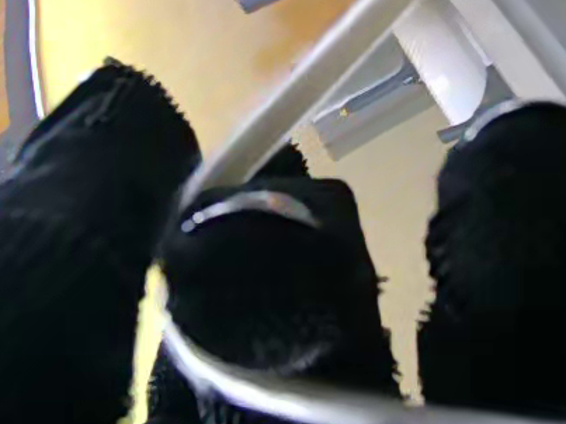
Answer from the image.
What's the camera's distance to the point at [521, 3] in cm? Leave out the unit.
51.0
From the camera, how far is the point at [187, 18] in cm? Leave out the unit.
63.8
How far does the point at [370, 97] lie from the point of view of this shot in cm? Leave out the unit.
54.1
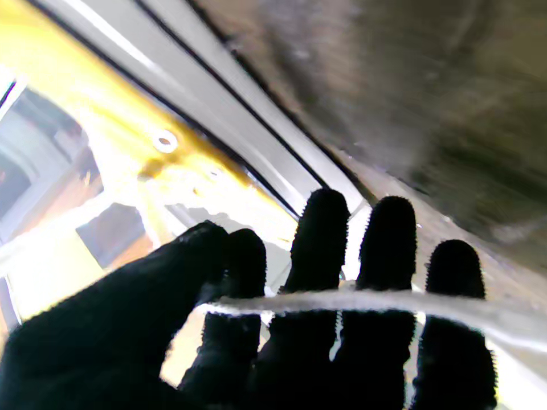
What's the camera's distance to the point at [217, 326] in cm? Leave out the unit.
9.6
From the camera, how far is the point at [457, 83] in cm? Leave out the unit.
5.5
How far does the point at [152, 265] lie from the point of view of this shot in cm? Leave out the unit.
7.1
